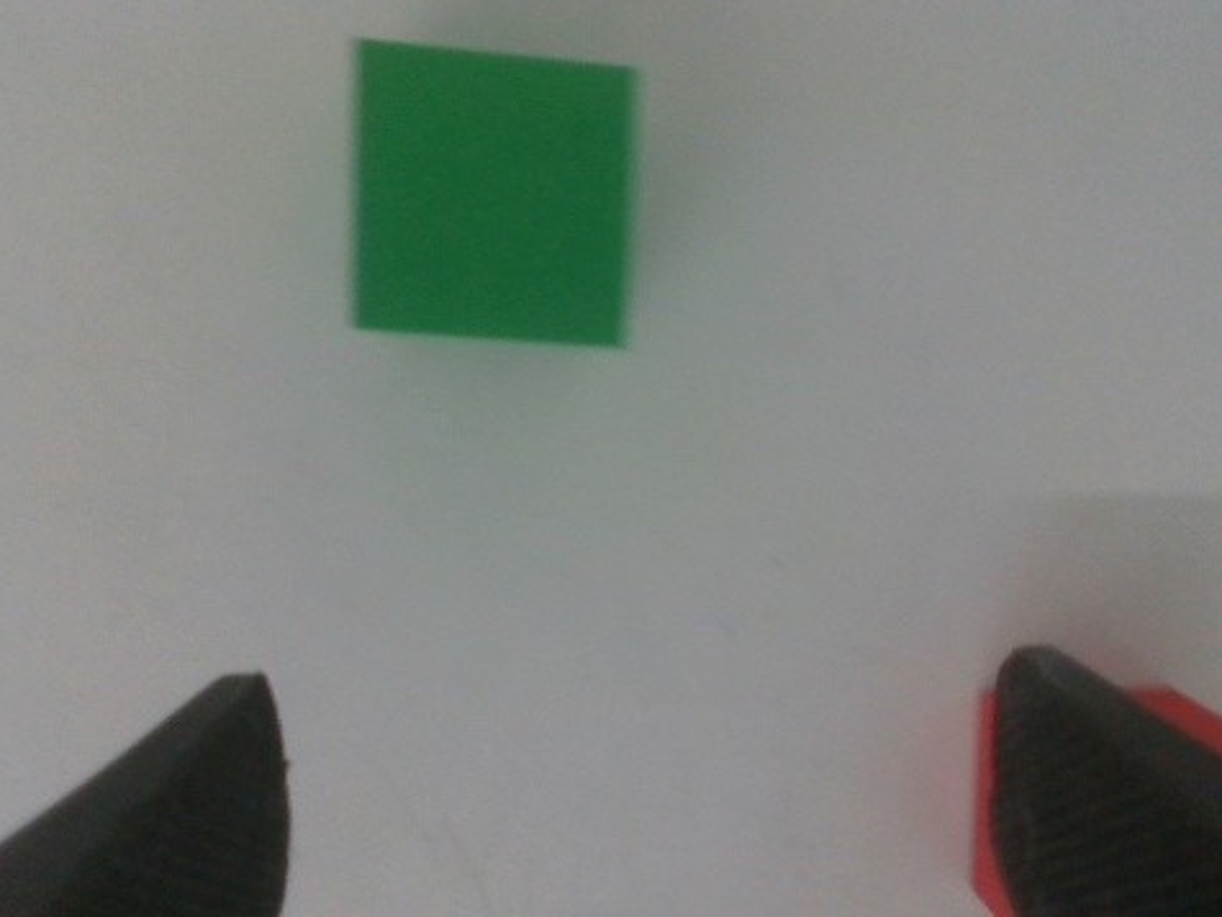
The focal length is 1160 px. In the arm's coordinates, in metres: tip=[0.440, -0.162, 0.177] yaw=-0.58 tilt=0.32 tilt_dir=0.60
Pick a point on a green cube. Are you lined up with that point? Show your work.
Green cube: at (494, 137)
Spot straight below the gripper: (557, 530)
Error right in the picture ≈ -0.010 m
Error up in the picture ≈ 0.078 m
Picture right, in the arm's axes = (cos(yaw), sin(yaw)) = (cos(-0.58), sin(-0.58)) = (0.836, -0.548)
Picture up, in the arm's axes = (-sin(yaw), cos(yaw)) = (0.548, 0.836)
Move = error right × picture right + error up × picture up = -0.010 × (0.836, -0.548) + 0.078 × (0.548, 0.836) = (0.034, 0.071) m
Target = tip + move = (0.440, -0.162) + (0.034, 0.071) = (0.474, -0.091) m
Distance to move = √(0.034² + 0.071²) = 0.079 m
Lined up (within 0.02 m)? 0.079 ≥ 0.02, so no
